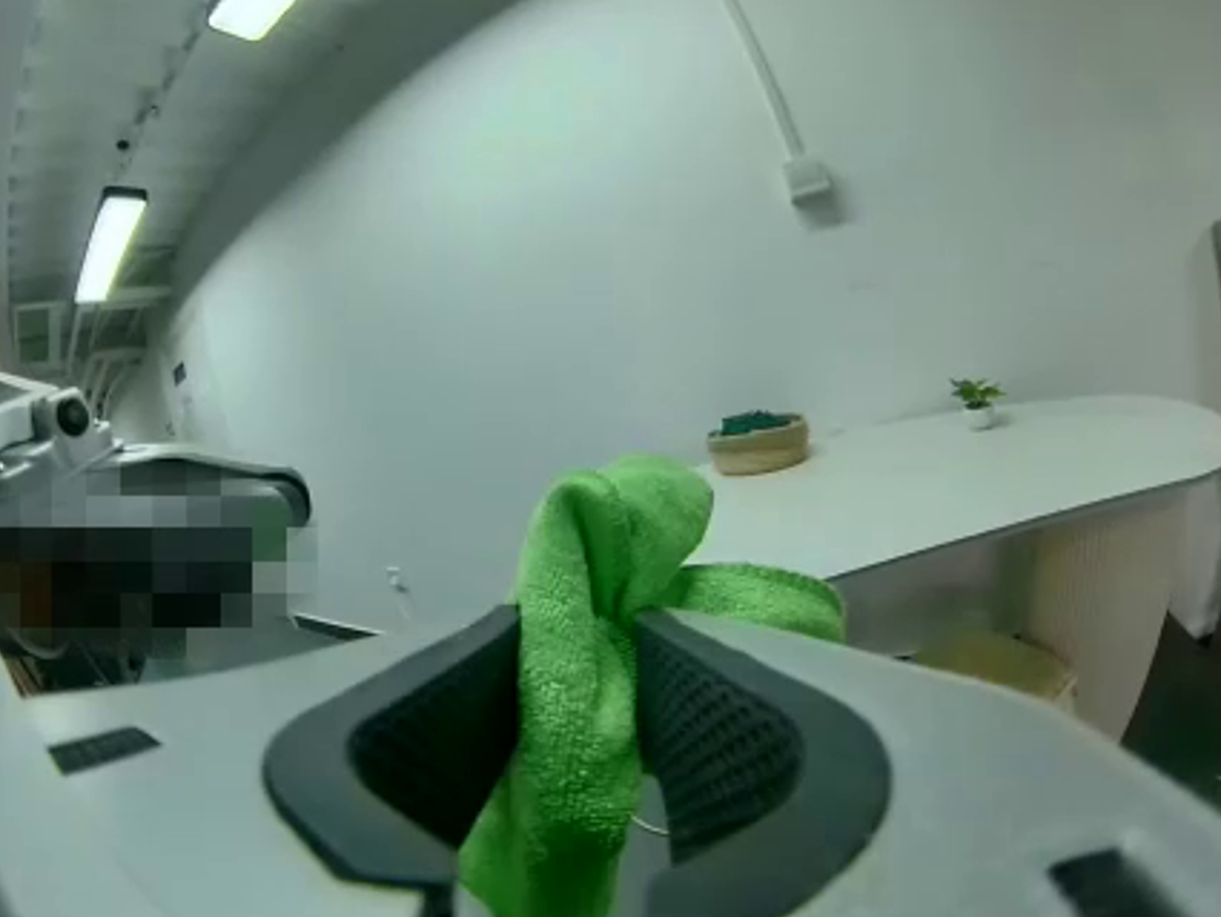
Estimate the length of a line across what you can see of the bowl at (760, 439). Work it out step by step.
Physical span ≈ 20.6 cm
Edge pixels: (711, 459), (807, 439)
Span in pixels = √((807 − 711)² + (459 − 439)²) = 98 px
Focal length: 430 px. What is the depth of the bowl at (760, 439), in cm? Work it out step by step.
Depth = focal length × physical span ÷ span in pixels = 430 × 20.6 ÷ 98 = 90.4 cm
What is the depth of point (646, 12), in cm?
91.4
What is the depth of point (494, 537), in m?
1.429
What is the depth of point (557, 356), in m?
1.210
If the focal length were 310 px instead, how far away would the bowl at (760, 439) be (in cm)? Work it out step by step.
Depth = focal length × physical span ÷ span in pixels = 310 × 20.6 ÷ 98 = 65.2 cm
